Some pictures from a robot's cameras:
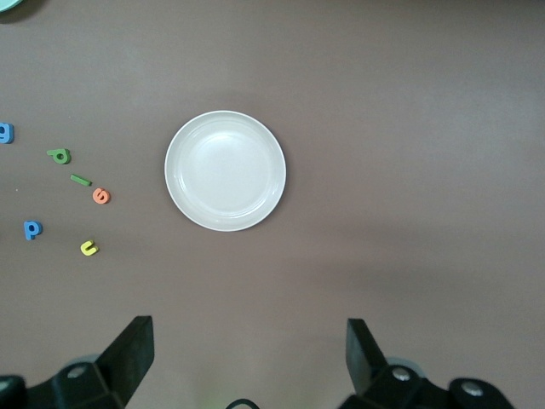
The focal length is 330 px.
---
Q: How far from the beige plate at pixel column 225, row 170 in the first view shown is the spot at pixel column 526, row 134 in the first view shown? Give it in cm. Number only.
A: 51.7
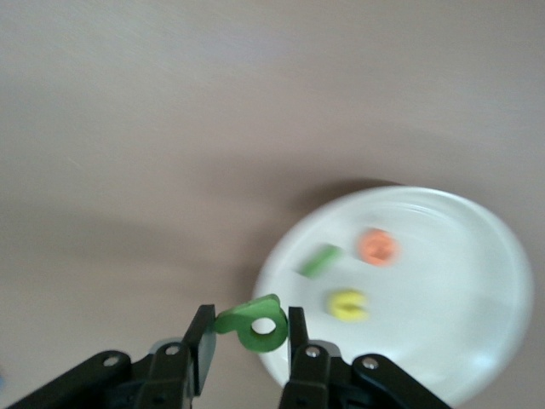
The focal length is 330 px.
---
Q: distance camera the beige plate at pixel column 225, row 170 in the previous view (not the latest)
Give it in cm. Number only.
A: 55.9
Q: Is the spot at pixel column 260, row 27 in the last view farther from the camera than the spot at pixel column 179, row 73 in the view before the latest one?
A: No
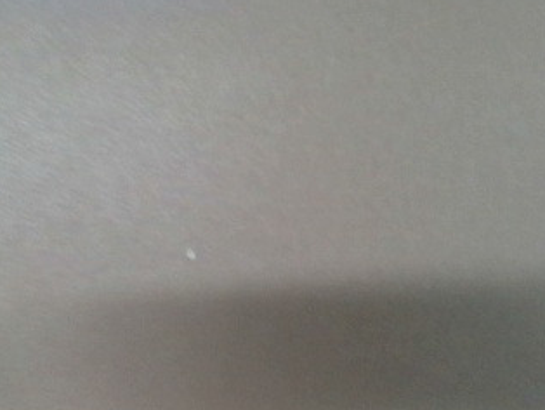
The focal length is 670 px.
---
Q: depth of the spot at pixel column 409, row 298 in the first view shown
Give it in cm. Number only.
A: 61.6
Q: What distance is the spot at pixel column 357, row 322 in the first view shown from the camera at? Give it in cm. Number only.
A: 13.9
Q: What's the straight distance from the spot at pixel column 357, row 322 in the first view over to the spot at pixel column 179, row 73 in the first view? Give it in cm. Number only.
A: 51.0
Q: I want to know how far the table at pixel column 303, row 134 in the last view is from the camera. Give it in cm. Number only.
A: 15.7
